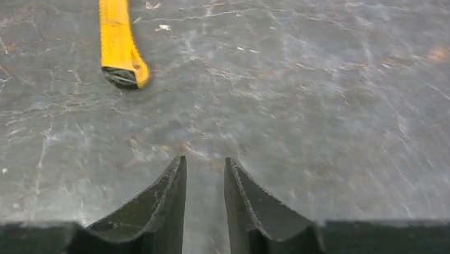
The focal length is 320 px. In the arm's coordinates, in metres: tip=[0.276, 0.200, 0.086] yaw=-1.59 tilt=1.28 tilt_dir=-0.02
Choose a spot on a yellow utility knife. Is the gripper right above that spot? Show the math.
Yellow utility knife: at (123, 66)
Spot straight below the gripper: (204, 193)
Gap right in the image ≈ -0.059 m
Gap up in the image ≈ 0.087 m
Image right, in the arm's axes = (cos(yaw), sin(yaw)) = (cos(-1.59), sin(-1.59)) = (-0.019, -1.000)
Image up, in the arm's axes = (-sin(yaw), cos(yaw)) = (1.000, -0.019)
Move = gap right × image right + gap up × image up = -0.059 × (-0.019, -1.000) + 0.087 × (1.000, -0.019) = (0.088, 0.057) m
New position = tip + move = (0.276, 0.200) + (0.088, 0.057) = (0.364, 0.257) m
Length of the move = √(0.088² + 0.057²) = 0.105 m
Lined up (within 0.02 m)? 0.105 ≥ 0.02, so no
